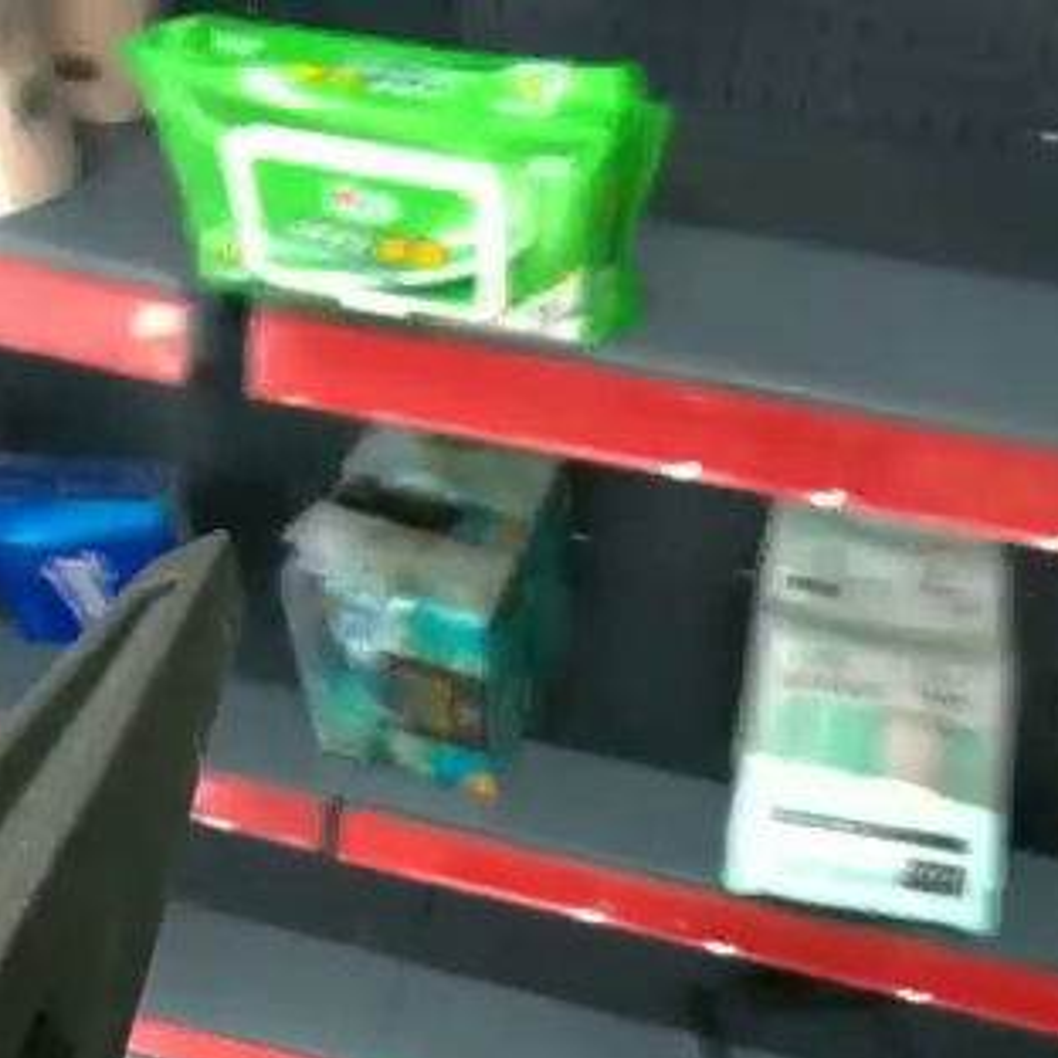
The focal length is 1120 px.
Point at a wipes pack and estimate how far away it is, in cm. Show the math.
Location: (415, 181)
Edges: (168, 151), (639, 208)
Size in pixels = sqrt((639 - 168)^2 + (208 - 151)^2) = 474 px
Physical size: about 19.5 cm
Distance = focal length * physical size / size in pixels = 1120 * 19.5 / 474 = 46.1 cm
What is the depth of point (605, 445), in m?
0.492
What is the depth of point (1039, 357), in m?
0.509
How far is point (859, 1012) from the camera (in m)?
1.113
